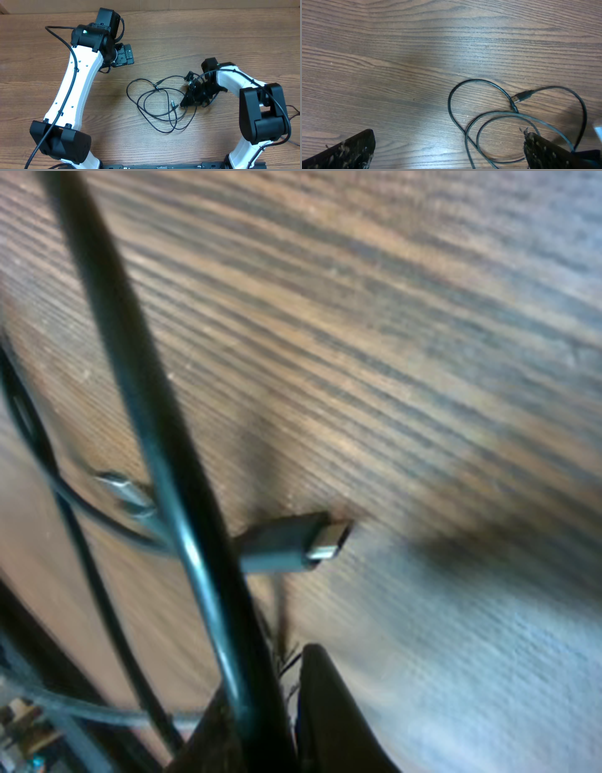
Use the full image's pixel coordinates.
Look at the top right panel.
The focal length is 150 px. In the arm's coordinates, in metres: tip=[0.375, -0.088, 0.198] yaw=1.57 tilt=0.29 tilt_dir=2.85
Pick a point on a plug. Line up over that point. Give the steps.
Plug: pixel (522, 96)
Spot straight below the gripper: (442, 83)
Gap right in the picture ≈ 0.160 m
Gap up in the picture ≈ -0.025 m
Picture right, in the arm's axes = (cos(yaw), sin(yaw)) = (cos(1.57), sin(1.57)) = (0.001, 1.000)
Picture up, in the arm's axes = (-sin(yaw), cos(yaw)) = (-1.000, 0.001)
Move = gap right · picture right + gap up · picture up = 0.160 · (0.001, 1.000) + (-0.025) · (-1.000, 0.001) = (0.025, 0.160) m
Goal = tip + move = (0.375, -0.088) + (0.025, 0.160) = (0.400, 0.072) m
Distance to move = √(0.025² + 0.160²) = 0.162 m
Lined up already (within 0.02 m)? 0.162 ≥ 0.02, so no
